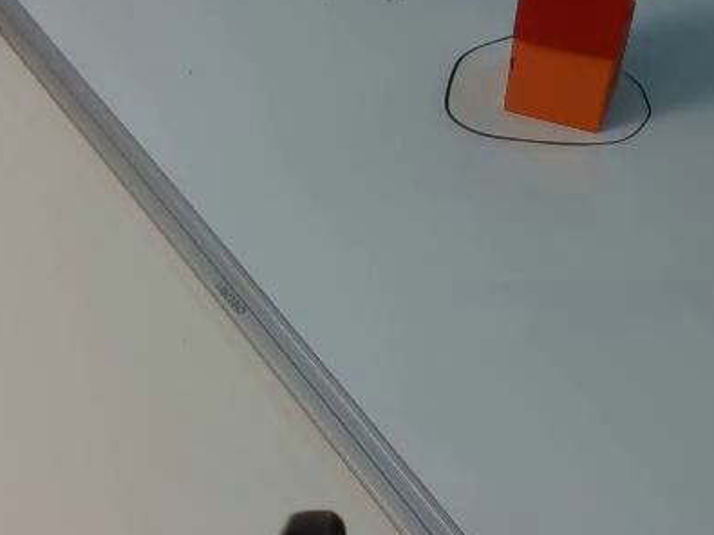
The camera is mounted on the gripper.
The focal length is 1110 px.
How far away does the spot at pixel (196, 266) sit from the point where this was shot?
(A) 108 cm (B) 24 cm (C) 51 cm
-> C
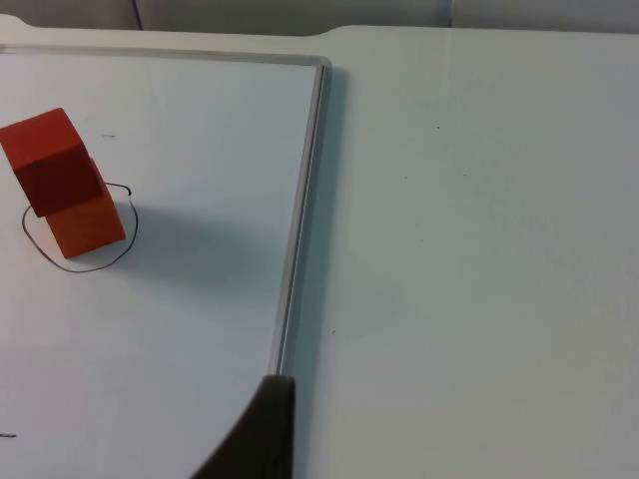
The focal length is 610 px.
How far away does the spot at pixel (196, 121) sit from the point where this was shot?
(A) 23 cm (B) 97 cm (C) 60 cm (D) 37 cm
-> C
